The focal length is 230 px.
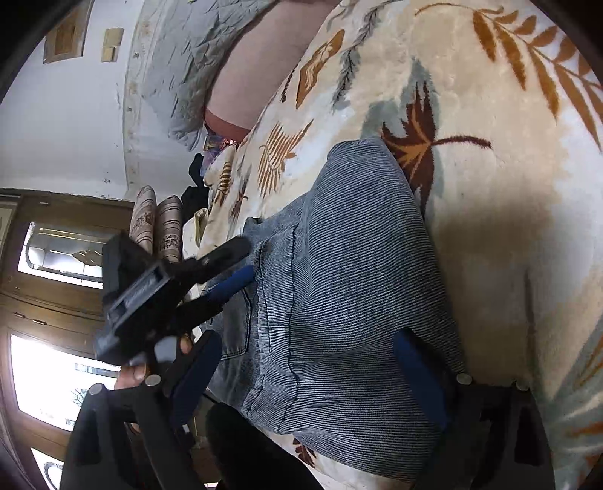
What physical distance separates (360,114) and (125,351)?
0.268m

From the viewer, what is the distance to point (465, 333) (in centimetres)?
7.7

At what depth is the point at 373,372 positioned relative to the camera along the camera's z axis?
0.106 meters

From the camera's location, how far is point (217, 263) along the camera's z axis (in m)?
0.165

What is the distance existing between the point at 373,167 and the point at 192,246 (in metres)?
0.702

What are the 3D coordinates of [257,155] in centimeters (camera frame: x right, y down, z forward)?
(-9.0, -20.7, 40.1)

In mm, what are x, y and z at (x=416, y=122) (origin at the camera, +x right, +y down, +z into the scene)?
(69, -88, 112)

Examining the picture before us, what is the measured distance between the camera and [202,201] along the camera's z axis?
81.9cm

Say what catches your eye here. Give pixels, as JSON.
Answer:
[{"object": "grey quilt", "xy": [196, 56]}]

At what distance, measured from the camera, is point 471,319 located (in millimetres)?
76

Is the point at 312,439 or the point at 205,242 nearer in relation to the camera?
the point at 312,439

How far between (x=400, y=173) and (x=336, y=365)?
0.375 feet

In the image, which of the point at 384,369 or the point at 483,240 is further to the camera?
the point at 384,369

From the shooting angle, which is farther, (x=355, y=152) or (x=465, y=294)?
(x=355, y=152)

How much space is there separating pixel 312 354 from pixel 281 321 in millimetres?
43

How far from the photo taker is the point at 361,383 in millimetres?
109

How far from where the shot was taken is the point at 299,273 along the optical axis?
0.165m

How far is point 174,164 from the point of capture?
104.3 centimetres
